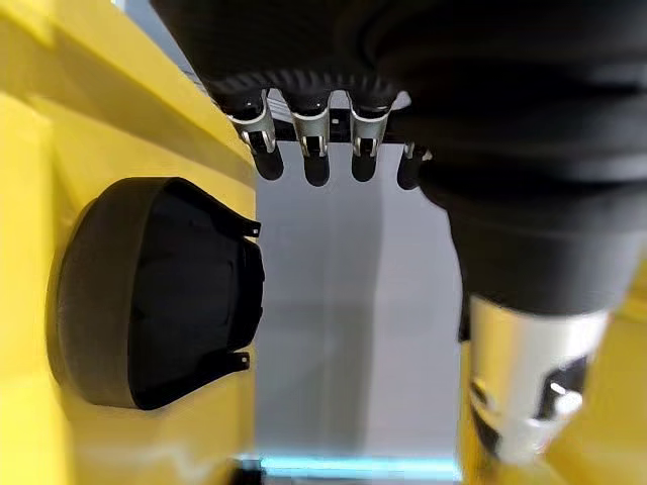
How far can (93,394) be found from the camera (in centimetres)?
15.7

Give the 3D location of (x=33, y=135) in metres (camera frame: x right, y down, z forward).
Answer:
(-0.130, -0.054, 0.138)

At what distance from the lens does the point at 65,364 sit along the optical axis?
155 mm

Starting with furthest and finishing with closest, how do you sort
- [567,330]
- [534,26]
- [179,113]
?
1. [179,113]
2. [567,330]
3. [534,26]

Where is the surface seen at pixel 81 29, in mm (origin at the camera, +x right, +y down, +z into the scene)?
(-126, -116, 158)

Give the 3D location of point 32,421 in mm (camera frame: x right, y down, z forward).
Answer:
(-134, 73, 141)

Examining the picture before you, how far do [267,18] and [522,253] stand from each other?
0.066 m

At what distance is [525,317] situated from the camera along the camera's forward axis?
63 mm

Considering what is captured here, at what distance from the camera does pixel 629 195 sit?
4.7 centimetres

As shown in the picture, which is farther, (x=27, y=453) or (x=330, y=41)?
(x=27, y=453)

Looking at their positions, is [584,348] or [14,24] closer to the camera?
[584,348]

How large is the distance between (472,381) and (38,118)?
199 millimetres

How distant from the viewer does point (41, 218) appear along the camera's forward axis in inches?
5.65

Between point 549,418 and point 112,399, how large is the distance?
184 mm

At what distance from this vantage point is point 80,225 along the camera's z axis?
0.162m

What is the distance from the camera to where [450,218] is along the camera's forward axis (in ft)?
0.213

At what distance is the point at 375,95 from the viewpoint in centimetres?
10.6

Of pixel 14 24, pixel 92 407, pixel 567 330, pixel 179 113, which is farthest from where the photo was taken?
pixel 179 113

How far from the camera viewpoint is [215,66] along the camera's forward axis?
81 millimetres

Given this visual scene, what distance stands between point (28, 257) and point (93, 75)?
0.102 metres

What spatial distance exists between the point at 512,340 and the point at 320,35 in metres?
0.073

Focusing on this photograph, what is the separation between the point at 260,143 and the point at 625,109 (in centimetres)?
14.3

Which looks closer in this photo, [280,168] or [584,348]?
[584,348]
